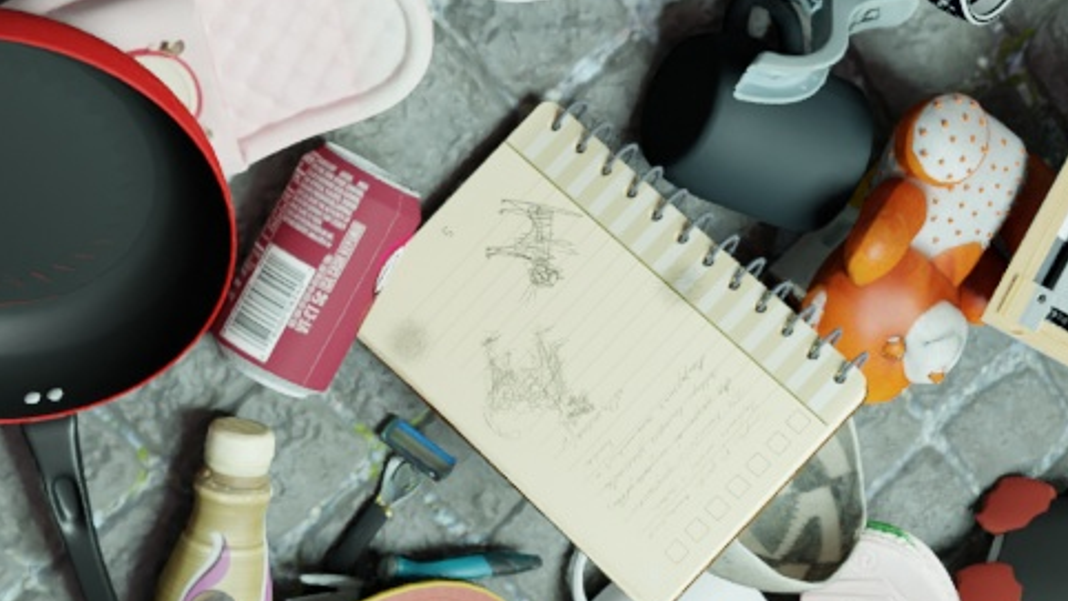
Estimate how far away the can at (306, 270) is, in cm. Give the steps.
Opposite edges: (374, 165), (255, 378)
Physical span ≈ 11.8 cm
Span in the image = √((374 − 255)² + (378 − 165)²) = 244 px
Focal length ≈ 2030 px
Distance = focal length × physical span ÷ span in the image = 2030 × 11.8 ÷ 244 = 98.2 cm
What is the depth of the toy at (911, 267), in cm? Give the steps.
Opposite edges: (1013, 131), (865, 403)
Physical span ≈ 16.4 cm
Span in the image = √((1013 − 865)² + (403 − 131)²) = 310 px
Distance = focal length × physical span ÷ span in the image = 2030 × 16.4 ÷ 310 = 107.4 cm
